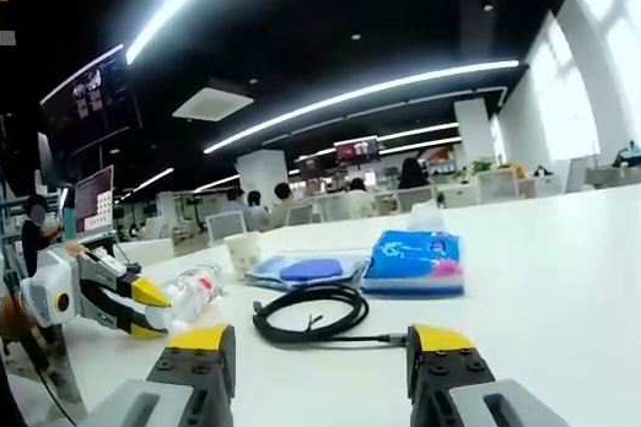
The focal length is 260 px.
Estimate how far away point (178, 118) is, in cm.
385.6
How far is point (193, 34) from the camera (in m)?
2.101
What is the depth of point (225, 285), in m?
0.481
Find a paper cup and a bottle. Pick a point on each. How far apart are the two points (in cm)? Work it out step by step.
Paper cup: pixel (244, 244), depth ~ 49.8 cm
Bottle: pixel (192, 291), depth ~ 31.2 cm
Gap in the image plane ~ 5.1 cm
Depth gap = 49.8 - 31.2 = 18.6 cm
Total distance = sqrt(gap in the image plane**2 + depth gap**2) = sqrt(5.1**2 + 18.6**2) = 19.3 cm
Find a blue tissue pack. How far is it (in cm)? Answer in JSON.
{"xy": [413, 263], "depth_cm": 29.7}
